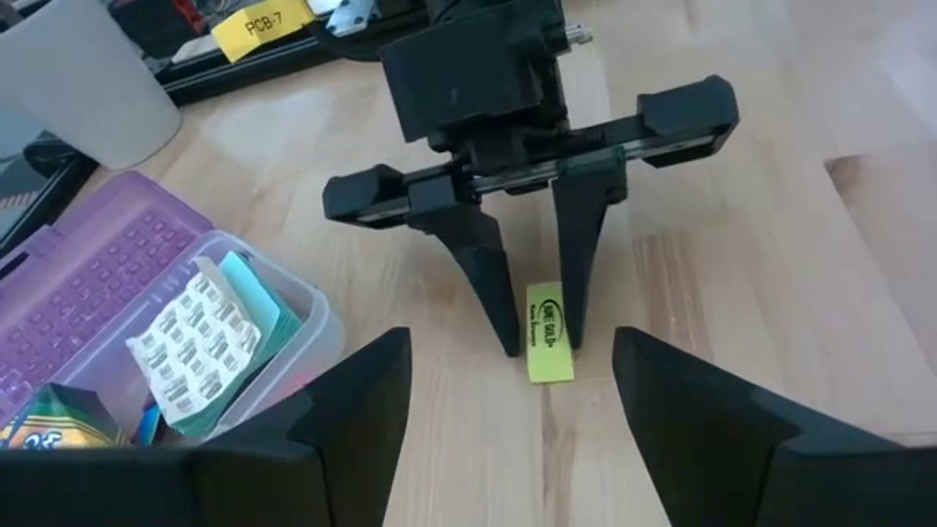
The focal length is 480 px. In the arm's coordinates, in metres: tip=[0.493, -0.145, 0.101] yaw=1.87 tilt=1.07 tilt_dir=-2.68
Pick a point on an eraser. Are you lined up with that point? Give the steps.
Eraser: pixel (549, 335)
Where the gripper would land if lowered straight down: (574, 479)
Error right in the image ≈ -0.003 m
Error up in the image ≈ 0.063 m
Image right, in the arm's axes = (cos(yaw), sin(yaw)) = (cos(1.87), sin(1.87)) = (-0.295, 0.956)
Image up, in the arm's axes = (-sin(yaw), cos(yaw)) = (-0.956, -0.295)
Move = error right × image right + error up × image up = -0.003 × (-0.295, 0.956) + 0.063 × (-0.956, -0.295) = (-0.059, -0.021) m
New position = tip + move = (0.493, -0.145) + (-0.059, -0.021) = (0.434, -0.166) m
Distance to move = √((-0.059)² + (-0.021)²) = 0.063 m
Lined up (within 0.02 m)? 0.063 ≥ 0.02, so no
